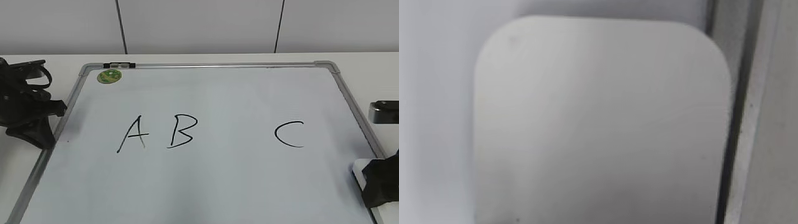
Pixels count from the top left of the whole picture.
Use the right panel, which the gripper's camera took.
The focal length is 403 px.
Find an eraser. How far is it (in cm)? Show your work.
Position in the image: (598, 136)
Edges: (476, 199), (716, 199)
Size in pixels = 716 - 476 = 240 px
Actual size ≈ 6.0 cm
Depth = focal length * actual size / size in pixels = 403 * 6.0 / 240 = 10.1 cm
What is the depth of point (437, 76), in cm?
13.7
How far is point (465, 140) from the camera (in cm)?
14.2
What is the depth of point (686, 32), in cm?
9.5
